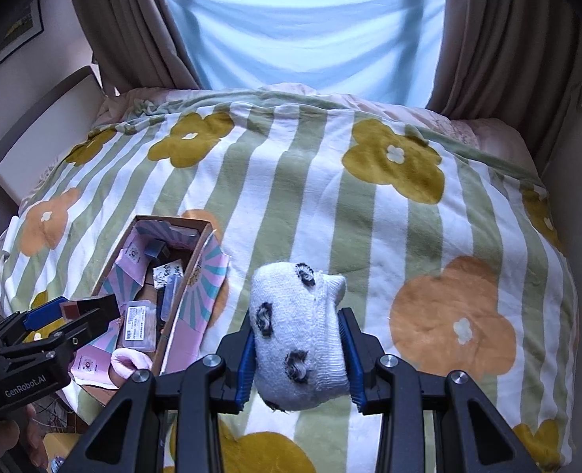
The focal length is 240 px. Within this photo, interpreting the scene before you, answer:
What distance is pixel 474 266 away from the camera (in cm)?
35.5

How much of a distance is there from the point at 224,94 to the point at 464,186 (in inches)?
30.65

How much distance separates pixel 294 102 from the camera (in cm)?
63.0

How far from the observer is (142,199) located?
52.0 centimetres

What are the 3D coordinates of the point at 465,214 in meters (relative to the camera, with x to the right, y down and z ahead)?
(0.353, -0.051, 0.399)

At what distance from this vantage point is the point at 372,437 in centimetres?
23.3

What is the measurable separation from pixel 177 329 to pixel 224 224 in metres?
0.248

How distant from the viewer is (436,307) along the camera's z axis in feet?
1.152

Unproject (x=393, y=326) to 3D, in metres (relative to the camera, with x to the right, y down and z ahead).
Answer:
(0.168, 0.146, 0.354)

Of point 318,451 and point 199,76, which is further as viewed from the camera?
point 199,76

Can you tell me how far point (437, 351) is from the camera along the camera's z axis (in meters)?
0.303

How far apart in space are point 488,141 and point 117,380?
112.3cm

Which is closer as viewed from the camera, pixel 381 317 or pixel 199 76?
pixel 381 317

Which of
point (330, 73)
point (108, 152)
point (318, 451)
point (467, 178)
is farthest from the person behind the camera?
point (330, 73)

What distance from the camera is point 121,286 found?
349mm

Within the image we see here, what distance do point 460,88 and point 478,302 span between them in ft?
2.262

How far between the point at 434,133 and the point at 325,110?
12.50 inches

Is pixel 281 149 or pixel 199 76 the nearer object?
pixel 281 149

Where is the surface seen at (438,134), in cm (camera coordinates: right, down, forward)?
(41.3, -29.8, 55.2)

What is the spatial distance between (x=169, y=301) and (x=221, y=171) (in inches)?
12.71

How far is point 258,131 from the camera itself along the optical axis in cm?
61.9

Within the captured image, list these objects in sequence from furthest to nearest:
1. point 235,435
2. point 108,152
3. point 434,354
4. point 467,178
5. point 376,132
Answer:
point 108,152 > point 376,132 > point 467,178 > point 434,354 > point 235,435

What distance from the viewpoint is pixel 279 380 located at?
8.0cm
